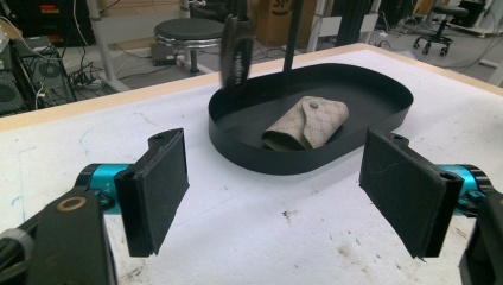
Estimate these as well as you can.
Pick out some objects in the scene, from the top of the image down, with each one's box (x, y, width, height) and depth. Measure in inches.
1. cardboard box: [256, 0, 61, 46], 96.6 in
2. black round stool: [154, 18, 70, 57], 39.6 in
3. black computer tower: [14, 37, 62, 70], 47.2 in
4. black computer tower: [0, 44, 34, 72], 42.0 in
5. black oval tray: [209, 64, 204, 111], 12.6 in

